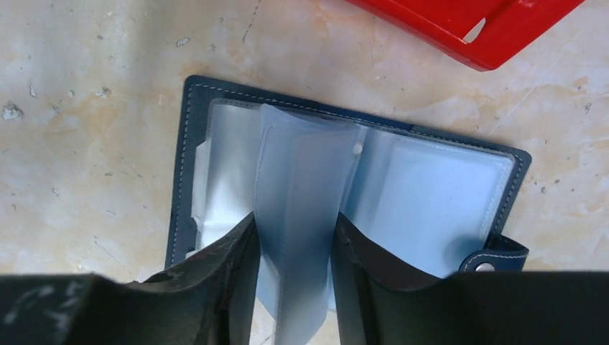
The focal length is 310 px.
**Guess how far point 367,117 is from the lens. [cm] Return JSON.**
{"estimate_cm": 14.3}

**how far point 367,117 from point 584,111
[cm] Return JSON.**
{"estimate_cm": 10.3}

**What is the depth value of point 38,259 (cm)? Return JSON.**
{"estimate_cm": 15.9}

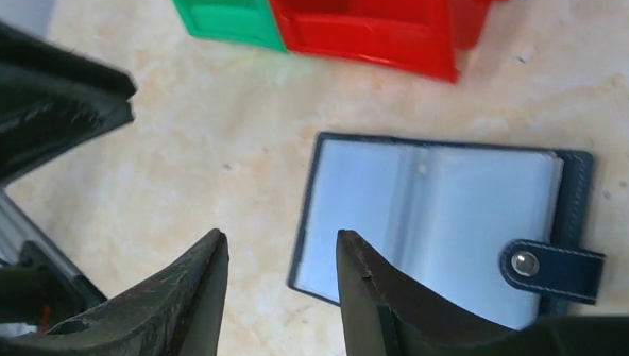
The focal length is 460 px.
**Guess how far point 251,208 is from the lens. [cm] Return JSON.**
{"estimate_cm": 33.9}

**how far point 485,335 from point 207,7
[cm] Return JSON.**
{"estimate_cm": 31.9}

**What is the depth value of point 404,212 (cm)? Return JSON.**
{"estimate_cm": 25.2}

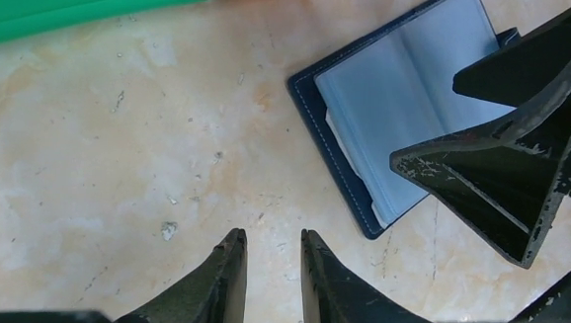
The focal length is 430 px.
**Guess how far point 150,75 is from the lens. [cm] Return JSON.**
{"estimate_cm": 20.3}

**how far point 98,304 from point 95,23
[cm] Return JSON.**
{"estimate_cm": 12.7}

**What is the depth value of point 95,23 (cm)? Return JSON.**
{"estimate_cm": 19.3}

